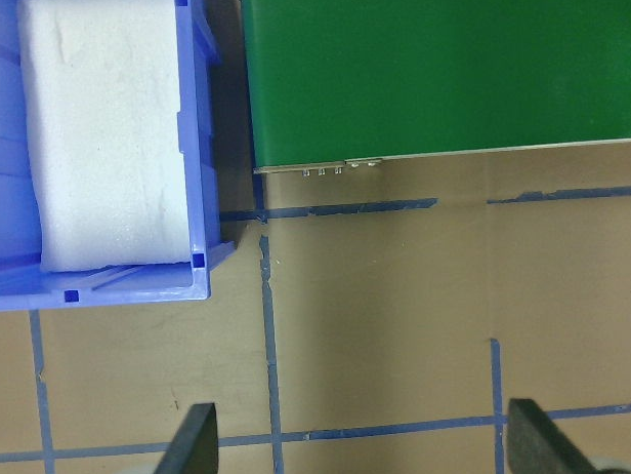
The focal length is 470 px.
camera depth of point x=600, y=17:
0.423m.
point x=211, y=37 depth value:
0.426m.
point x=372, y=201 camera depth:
0.492m.
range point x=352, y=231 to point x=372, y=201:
0.037m.
